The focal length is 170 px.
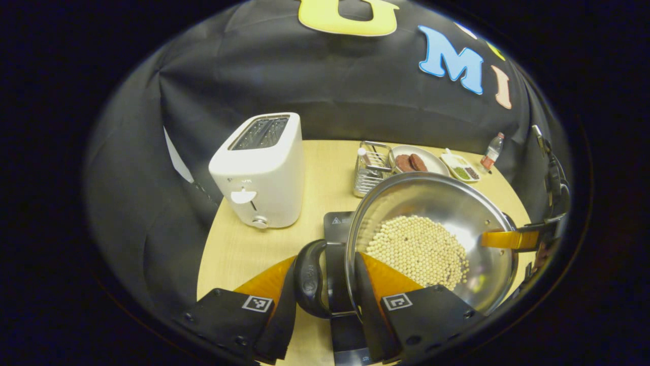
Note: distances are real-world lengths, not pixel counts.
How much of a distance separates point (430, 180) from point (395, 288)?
0.643 ft

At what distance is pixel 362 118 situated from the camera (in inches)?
18.85

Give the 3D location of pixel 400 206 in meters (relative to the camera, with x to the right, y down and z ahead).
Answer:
(0.114, 0.037, 0.224)

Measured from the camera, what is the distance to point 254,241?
0.28 m

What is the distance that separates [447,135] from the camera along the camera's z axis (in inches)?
19.63

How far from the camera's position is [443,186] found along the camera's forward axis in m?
0.21

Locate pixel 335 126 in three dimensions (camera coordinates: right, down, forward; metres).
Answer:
(0.036, -0.221, 0.505)

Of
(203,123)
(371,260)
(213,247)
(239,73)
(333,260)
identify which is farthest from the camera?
(203,123)

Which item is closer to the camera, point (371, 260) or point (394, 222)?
point (371, 260)

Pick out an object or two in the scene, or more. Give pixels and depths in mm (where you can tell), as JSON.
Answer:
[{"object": "white toaster", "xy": [261, 167], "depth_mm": 194}, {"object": "black induction cooktop", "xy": [336, 224]}, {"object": "steel pot", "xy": [456, 203], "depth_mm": 206}, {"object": "wire basket", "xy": [370, 167]}]

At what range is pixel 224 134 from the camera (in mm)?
501

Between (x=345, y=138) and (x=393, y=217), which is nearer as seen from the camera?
(x=393, y=217)

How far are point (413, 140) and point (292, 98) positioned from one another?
462 mm

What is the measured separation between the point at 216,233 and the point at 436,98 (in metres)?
0.79

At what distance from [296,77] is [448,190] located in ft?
1.63

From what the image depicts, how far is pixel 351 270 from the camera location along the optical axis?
0.11 metres

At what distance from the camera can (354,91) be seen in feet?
1.34

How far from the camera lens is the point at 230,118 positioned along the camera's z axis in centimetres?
45.2
